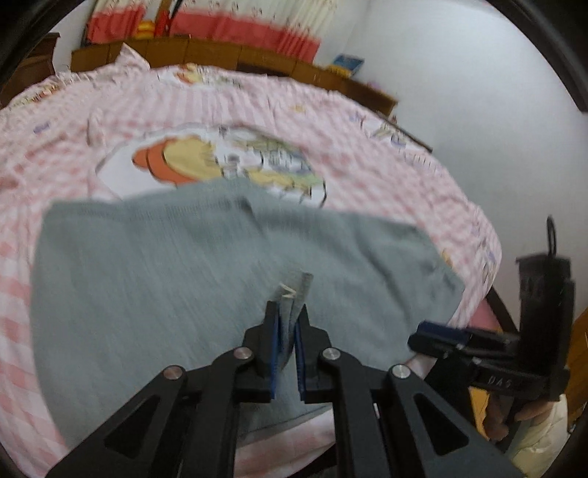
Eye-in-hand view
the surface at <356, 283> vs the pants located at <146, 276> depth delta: 78mm
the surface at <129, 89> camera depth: 382mm
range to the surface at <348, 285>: 198mm
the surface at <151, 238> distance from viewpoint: 140mm
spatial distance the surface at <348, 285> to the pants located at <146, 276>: 165mm
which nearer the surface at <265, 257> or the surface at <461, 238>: the surface at <265, 257>
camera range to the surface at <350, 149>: 481mm
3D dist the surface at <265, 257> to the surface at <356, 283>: 92mm
